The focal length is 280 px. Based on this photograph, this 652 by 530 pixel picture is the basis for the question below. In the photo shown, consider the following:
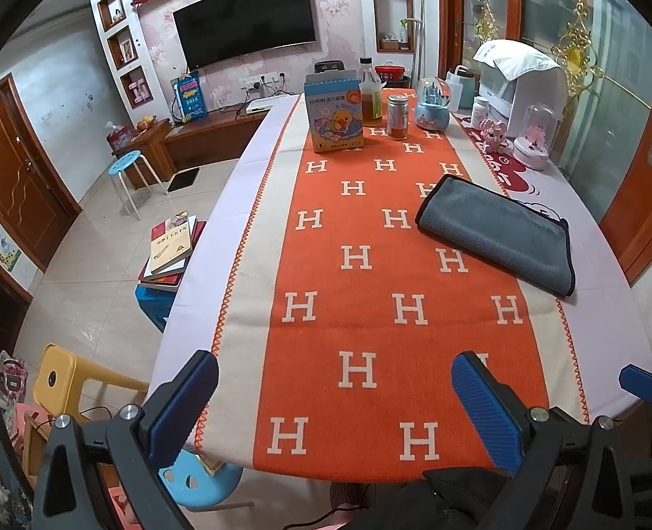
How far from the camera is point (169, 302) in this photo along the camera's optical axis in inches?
29.98

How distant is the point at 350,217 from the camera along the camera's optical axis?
48.2 cm

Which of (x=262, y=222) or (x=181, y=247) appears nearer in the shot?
(x=262, y=222)

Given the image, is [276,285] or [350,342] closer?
[350,342]

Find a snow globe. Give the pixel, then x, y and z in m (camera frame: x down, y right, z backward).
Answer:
(431, 105), at (-0.426, 0.278, -0.618)

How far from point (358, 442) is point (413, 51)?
7.750ft

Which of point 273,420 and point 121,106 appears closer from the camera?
point 273,420

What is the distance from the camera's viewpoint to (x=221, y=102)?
209.7 centimetres

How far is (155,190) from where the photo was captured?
6.933 ft

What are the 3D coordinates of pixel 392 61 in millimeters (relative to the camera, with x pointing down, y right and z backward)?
(-1585, 504, -1698)

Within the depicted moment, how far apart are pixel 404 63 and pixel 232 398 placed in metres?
2.339

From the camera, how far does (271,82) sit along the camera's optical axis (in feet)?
6.458

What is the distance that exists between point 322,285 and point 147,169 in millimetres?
2459

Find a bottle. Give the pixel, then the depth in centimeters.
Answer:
[372,99], 63.8 centimeters

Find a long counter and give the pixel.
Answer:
(606, 312)

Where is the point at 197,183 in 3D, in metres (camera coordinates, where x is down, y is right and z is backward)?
(-0.672, -1.055, -2.049)

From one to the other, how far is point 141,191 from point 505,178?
2775 mm

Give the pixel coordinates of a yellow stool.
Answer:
[61,375]

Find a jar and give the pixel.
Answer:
(397, 117)

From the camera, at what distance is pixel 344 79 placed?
50.8 cm

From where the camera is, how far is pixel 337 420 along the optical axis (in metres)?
0.282

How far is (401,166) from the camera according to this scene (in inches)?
22.33
